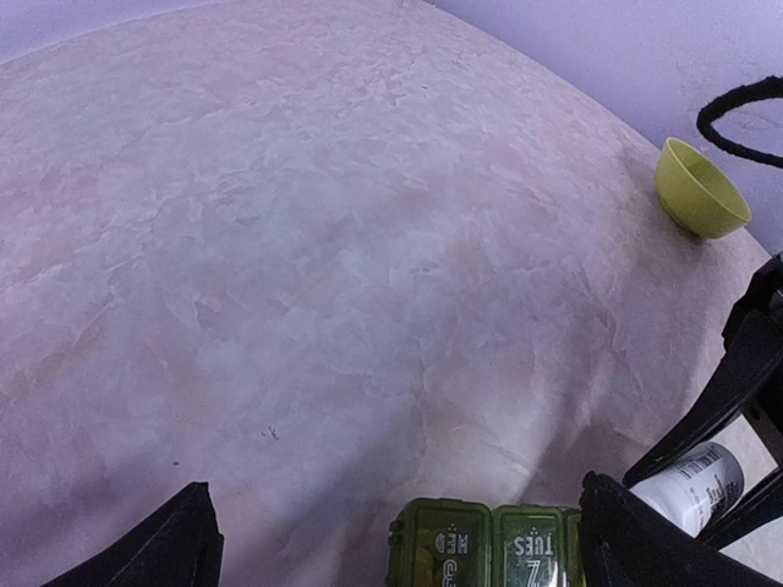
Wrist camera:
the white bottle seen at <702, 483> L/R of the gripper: right
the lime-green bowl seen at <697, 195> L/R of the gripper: right
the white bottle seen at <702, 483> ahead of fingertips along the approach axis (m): 0.008
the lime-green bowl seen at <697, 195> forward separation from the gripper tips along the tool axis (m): 0.240
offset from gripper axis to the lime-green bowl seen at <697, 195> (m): 0.259 to the right / 0.032 up
